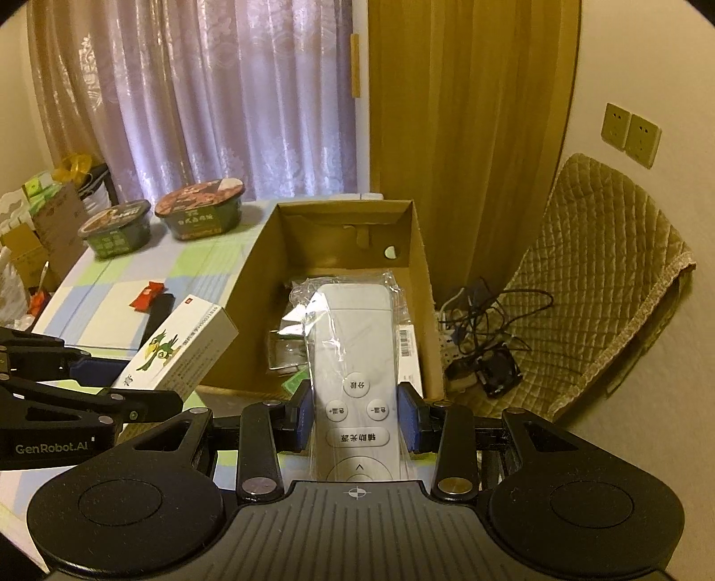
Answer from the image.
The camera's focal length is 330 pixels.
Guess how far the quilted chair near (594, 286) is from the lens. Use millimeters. Close to 540 mm.
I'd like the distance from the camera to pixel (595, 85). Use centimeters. It's 46.8 cm away.
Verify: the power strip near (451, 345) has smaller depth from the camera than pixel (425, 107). nope
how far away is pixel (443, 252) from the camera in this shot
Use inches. The camera is 35.4 in from pixel (443, 252).
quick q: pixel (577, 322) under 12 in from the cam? nope
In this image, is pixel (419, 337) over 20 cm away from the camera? yep
